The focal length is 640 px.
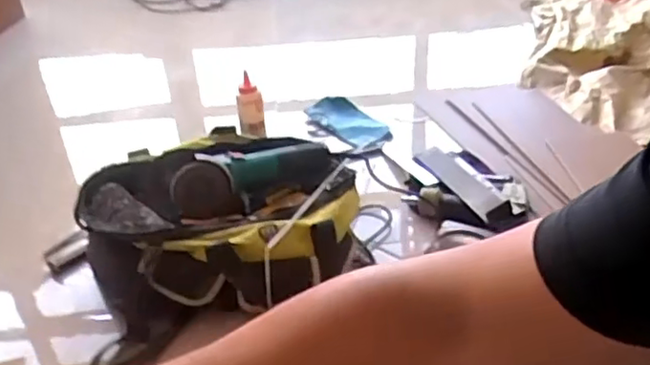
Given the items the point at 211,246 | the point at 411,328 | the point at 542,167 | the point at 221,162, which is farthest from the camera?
the point at 542,167

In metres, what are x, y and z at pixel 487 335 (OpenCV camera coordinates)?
(0.094, 0.088, 0.369)

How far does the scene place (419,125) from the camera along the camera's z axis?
1674mm

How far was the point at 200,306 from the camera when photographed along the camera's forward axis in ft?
3.46

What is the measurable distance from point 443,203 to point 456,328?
0.89 m

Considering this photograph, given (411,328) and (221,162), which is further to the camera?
(221,162)

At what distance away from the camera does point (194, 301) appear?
1.01 m

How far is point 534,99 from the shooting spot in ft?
5.58

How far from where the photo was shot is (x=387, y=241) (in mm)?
1256

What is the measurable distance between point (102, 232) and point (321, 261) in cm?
36.1

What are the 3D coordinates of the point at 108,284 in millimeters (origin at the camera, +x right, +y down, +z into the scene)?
(-367, 172, 1090)

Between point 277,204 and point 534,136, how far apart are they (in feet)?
2.34

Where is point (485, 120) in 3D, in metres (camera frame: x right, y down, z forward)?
(0.400, -0.154, 1.607)

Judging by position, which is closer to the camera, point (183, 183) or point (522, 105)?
point (183, 183)

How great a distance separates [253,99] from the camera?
4.608ft

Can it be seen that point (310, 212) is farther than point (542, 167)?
No

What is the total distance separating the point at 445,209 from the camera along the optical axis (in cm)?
124.9

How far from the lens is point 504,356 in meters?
0.37

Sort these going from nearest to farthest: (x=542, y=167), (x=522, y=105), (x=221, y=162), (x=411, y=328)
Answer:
1. (x=411, y=328)
2. (x=221, y=162)
3. (x=542, y=167)
4. (x=522, y=105)

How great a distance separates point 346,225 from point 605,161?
706 millimetres

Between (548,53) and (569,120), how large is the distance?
332 millimetres

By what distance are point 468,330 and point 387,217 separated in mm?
910

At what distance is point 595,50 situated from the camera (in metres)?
1.87
